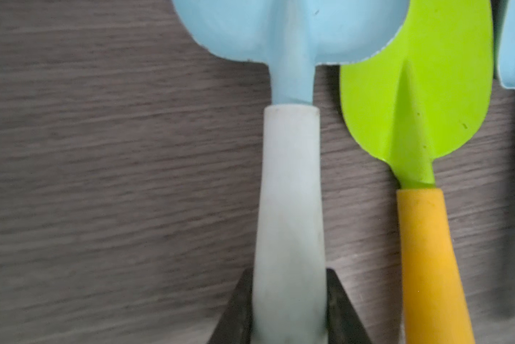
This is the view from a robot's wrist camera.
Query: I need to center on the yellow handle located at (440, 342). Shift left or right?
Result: right
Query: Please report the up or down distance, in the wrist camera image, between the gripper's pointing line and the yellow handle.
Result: 0.3 centimeters down
